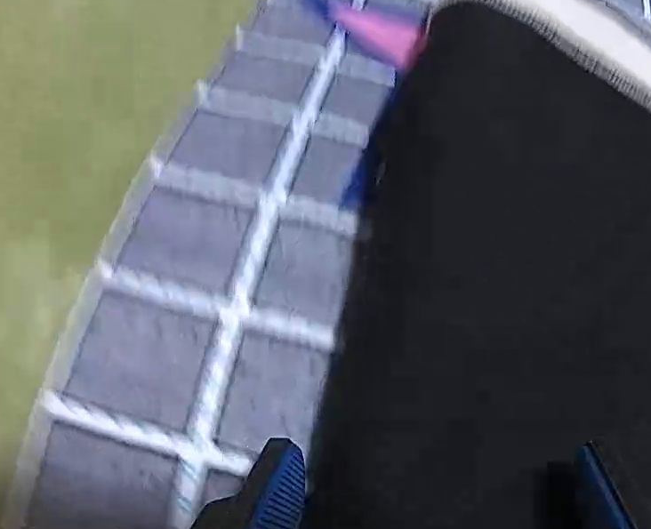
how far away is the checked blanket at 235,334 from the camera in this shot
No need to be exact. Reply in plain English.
15 cm or so.
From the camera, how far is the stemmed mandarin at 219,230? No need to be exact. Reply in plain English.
No stemmed mandarin in view, so I can't say.
